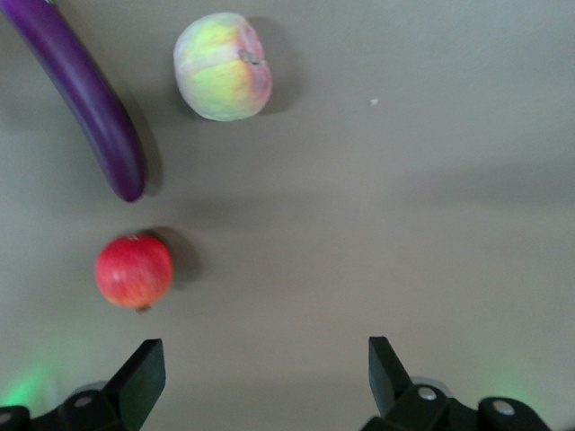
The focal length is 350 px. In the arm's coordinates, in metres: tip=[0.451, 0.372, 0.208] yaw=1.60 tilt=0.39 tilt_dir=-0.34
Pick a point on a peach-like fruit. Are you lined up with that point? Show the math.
Peach-like fruit: pixel (223, 65)
Going straight down, the gripper lands at: (306, 181)
Gap right in the picture ≈ -0.053 m
Gap up in the picture ≈ 0.113 m
Picture right, in the arm's axes = (cos(yaw), sin(yaw)) = (cos(1.60), sin(1.60)) = (-0.029, 1.000)
Picture up, in the arm's axes = (-sin(yaw), cos(yaw)) = (-1.000, -0.029)
Move = gap right × picture right + gap up × picture up = -0.053 × (-0.029, 1.000) + 0.113 × (-1.000, -0.029) = (-0.111, -0.056) m
Goal = tip + move = (0.451, 0.372) + (-0.111, -0.056) = (0.340, 0.316) m
Distance to move = √((-0.111)² + (-0.056)²) = 0.124 m
Lined up (within 0.02 m)? 0.124 ≥ 0.02, so no
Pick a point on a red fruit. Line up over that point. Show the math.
Red fruit: pixel (134, 271)
Going straight down, the gripper lands at: (306, 181)
Gap right in the picture ≈ -0.164 m
Gap up in the picture ≈ -0.074 m
Picture right, in the arm's axes = (cos(yaw), sin(yaw)) = (cos(1.60), sin(1.60)) = (-0.029, 1.000)
Picture up, in the arm's axes = (-sin(yaw), cos(yaw)) = (-1.000, -0.029)
Move = gap right × picture right + gap up × picture up = -0.164 × (-0.029, 1.000) + (-0.074) × (-1.000, -0.029) = (0.079, -0.162) m
Goal = tip + move = (0.451, 0.372) + (0.079, -0.162) = (0.530, 0.210) m
Distance to move = √(0.079² + (-0.162)²) = 0.180 m
Lined up before moving (within 0.02 m)? 0.180 ≥ 0.02, so no
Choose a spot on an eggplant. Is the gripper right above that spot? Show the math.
Eggplant: pixel (85, 94)
Going straight down, the gripper lands at: (306, 181)
Gap right in the picture ≈ -0.181 m
Gap up in the picture ≈ 0.089 m
Picture right, in the arm's axes = (cos(yaw), sin(yaw)) = (cos(1.60), sin(1.60)) = (-0.029, 1.000)
Picture up, in the arm's axes = (-sin(yaw), cos(yaw)) = (-1.000, -0.029)
Move = gap right × picture right + gap up × picture up = -0.181 × (-0.029, 1.000) + 0.089 × (-1.000, -0.029) = (-0.084, -0.184) m
Goal = tip + move = (0.451, 0.372) + (-0.084, -0.184) = (0.367, 0.188) m
Distance to move = √((-0.084)² + (-0.184)²) = 0.202 m
Lined up (within 0.02 m)? 0.202 ≥ 0.02, so no
